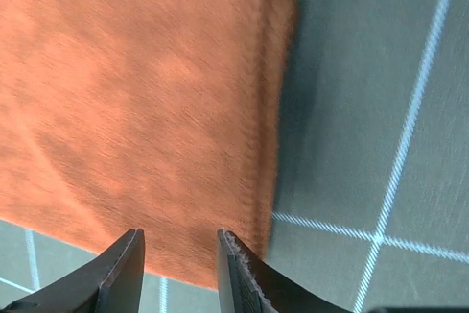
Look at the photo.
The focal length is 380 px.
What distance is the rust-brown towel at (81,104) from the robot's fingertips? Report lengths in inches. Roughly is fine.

4

